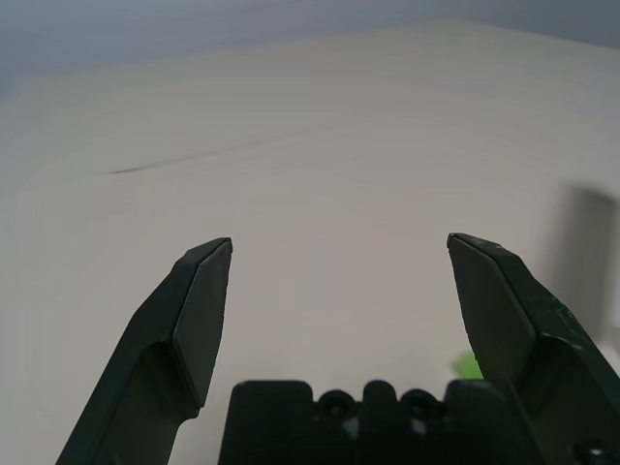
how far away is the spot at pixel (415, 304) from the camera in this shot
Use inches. 10.3 in.
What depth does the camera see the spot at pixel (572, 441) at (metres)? 0.072 m.
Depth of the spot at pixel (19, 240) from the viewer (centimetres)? 32.8 cm.
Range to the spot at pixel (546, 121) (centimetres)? 48.3 cm.
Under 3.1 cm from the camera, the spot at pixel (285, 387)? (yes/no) No.
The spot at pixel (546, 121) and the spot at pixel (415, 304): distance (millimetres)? 374 mm.
